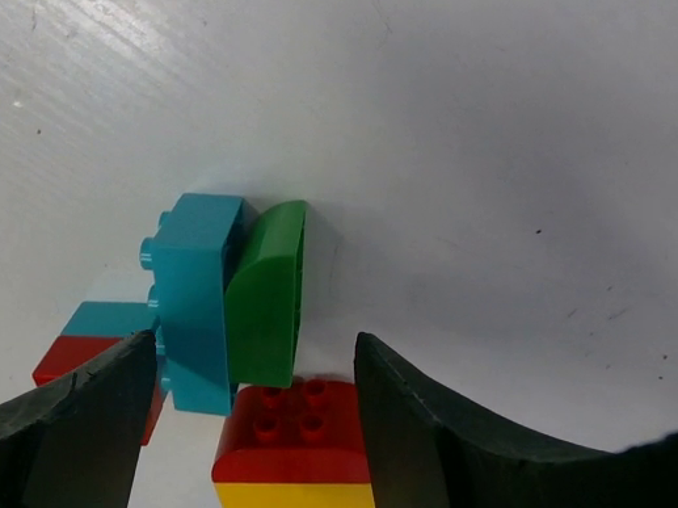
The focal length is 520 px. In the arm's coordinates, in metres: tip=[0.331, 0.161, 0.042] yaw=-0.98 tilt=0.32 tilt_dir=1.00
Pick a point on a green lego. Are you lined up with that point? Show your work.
Green lego: at (265, 288)
Where the gripper would land: (253, 343)
Gap right in the picture: about 0.005 m
Gap up in the picture: about 0.022 m
Picture right, in the arm's axes = (cos(yaw), sin(yaw)) = (cos(-0.98), sin(-0.98)) = (0.557, -0.830)
Picture up, in the arm's axes = (-sin(yaw), cos(yaw)) = (0.830, 0.557)
Move = gap right * picture right + gap up * picture up = 0.005 * (0.557, -0.830) + 0.022 * (0.830, 0.557) = (0.021, 0.008) m
New position = tip + move = (0.331, 0.161) + (0.021, 0.008) = (0.352, 0.169) m
Length of the move = sqrt(0.021^2 + 0.008^2) = 0.022 m
Lined up (within 0.02 m)? 0.022 >= 0.02, so no
